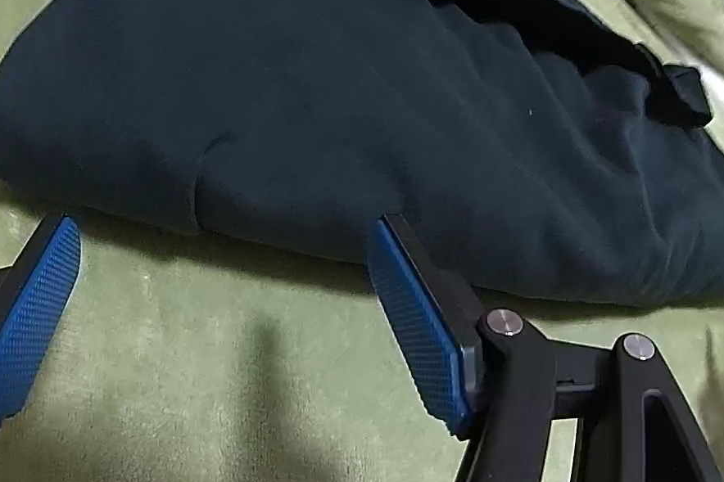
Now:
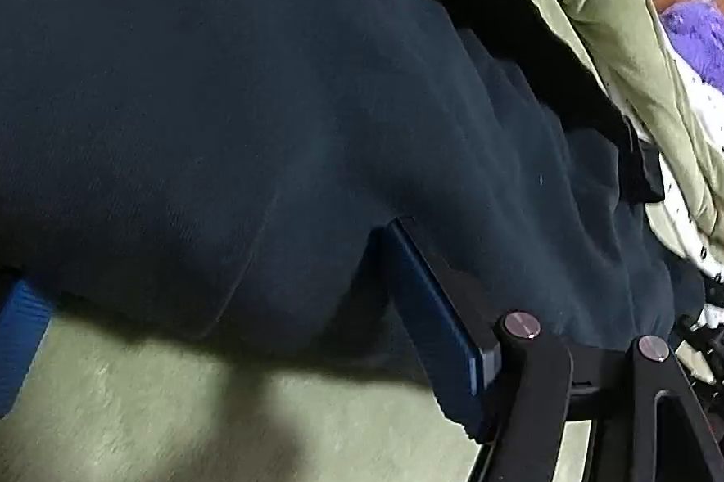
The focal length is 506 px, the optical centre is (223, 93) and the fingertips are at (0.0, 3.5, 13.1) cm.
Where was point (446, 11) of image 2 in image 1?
out of view
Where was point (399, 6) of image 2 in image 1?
[364, 2]
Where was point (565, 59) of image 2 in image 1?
[547, 11]
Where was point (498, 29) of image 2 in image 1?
out of view
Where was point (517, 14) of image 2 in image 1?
out of view
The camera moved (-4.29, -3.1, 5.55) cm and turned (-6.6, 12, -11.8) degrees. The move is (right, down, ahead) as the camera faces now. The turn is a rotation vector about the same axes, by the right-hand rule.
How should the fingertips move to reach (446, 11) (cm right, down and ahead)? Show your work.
Same point in image 1: out of view, so can't triangulate
Depth ≈ 23.3 cm
Right of the camera ≈ 11.2 cm
Down from the camera ≈ -4.1 cm
Offset = (right, down, depth) - fingertips = (11.2, -4.1, 23.3) - (0.0, 3.5, 13.1) = (11.2, -7.6, 10.2) cm
If I closed now, would that point be between the fingertips? no
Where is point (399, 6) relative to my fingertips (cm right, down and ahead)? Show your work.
Same point in image 1: (364, 2)
Lens distortion: small
Corrected for the turn = (364, 2) rotated by (6.6, -12, 11.8) degrees = (278, -35)
Disparity in x = 278 - 399 = -121 px
Pixels from centre = 278 - 223 = 55 px
Depth = (focal length * move right - pixels from centre * move ahead) / disparity = (506 * (-4.29) - 55 * 5.55) / (-121) = (-2170.74 - 305.25) / (-121) = -2475.99 / (-121) = 20.5 cm
Right of the camera ≈ 7.5 cm
Down from the camera ≈ -3.7 cm
Offset = (right, down, depth) - fingertips = (7.5, -3.7, 20.5) - (0.0, 3.5, 13.1) = (7.5, -7.2, 7.4) cm
If I closed now, would that point be between the fingertips? no
